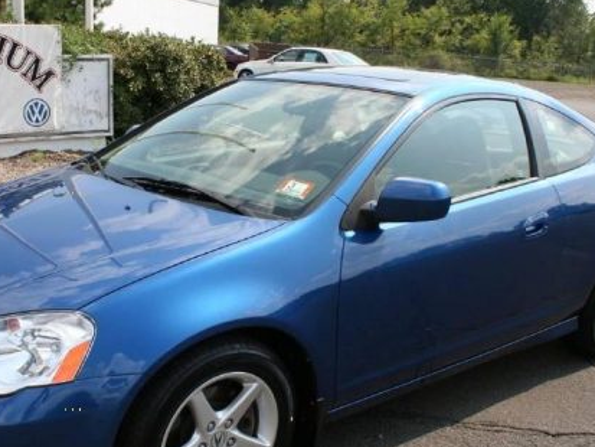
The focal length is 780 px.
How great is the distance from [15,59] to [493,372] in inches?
259

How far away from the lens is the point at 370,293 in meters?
2.96

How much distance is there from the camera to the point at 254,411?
2747mm

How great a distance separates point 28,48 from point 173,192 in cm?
631

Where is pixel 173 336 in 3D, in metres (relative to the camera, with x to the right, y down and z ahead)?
(-0.38, 0.35, 2.36)

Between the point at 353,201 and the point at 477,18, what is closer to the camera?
the point at 353,201

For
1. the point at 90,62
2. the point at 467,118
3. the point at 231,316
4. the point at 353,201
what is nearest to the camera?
the point at 231,316

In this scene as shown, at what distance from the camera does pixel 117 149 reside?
12.7 ft

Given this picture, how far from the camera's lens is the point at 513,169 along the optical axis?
377cm

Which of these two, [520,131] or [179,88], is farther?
[179,88]

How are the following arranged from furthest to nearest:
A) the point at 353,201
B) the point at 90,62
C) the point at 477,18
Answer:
the point at 477,18 > the point at 90,62 > the point at 353,201

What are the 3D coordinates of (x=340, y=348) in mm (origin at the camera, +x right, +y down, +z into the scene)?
(160, 465, 2902)

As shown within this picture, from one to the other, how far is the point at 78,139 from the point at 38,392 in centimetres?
748

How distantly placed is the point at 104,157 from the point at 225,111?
0.64 m

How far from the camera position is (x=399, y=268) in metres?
3.05

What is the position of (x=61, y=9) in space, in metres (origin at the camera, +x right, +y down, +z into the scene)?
(-4.44, -4.02, 14.44)

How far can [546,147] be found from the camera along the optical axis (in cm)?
398

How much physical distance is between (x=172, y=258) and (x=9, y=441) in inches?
30.3

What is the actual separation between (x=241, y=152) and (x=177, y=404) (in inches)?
52.7

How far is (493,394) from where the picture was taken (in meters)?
4.02

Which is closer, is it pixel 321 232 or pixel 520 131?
pixel 321 232

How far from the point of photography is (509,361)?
14.6ft

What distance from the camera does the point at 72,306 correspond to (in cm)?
234
